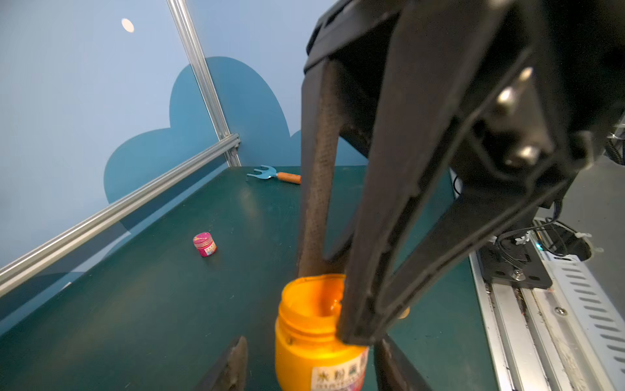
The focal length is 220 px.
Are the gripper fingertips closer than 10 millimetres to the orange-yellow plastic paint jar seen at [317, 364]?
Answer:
no
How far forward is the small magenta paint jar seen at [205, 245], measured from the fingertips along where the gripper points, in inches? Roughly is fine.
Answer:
~11 inches
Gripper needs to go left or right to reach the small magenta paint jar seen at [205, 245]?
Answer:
left
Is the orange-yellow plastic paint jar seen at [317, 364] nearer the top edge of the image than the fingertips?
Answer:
no
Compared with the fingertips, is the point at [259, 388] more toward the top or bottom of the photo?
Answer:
bottom
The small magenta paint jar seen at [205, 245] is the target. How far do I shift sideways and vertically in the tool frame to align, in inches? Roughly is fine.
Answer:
8 inches to the left / 6 inches down
